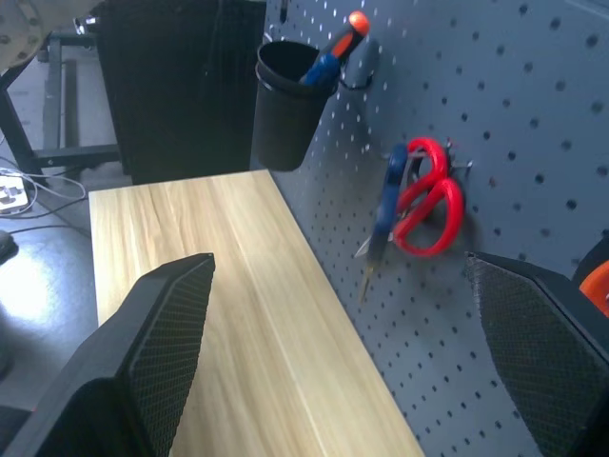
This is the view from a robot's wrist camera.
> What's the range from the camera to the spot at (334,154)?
0.452 metres
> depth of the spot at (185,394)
0.081 metres
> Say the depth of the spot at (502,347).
0.087 metres
